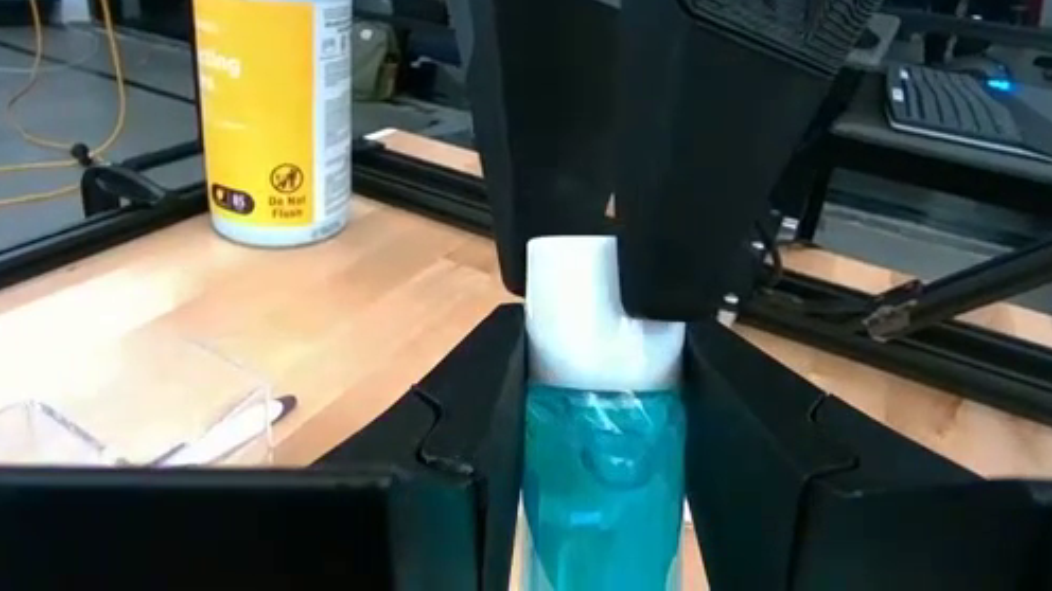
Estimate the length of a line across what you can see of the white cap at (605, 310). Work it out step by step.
Real span ≈ 2.1 cm
Endpoints: (605, 238), (605, 390)
Span in pixels = 390 - 238 = 152 px
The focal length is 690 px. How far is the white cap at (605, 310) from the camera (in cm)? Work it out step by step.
Depth = focal length * real span / span in pixels = 690 * 2.1 / 152 = 9.5 cm
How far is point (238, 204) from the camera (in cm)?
51.7
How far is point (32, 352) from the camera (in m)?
0.39
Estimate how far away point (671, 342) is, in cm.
9.2
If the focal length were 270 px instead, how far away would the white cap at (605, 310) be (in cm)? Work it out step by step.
Depth = focal length * real span / span in pixels = 270 * 2.1 / 152 = 3.7 cm
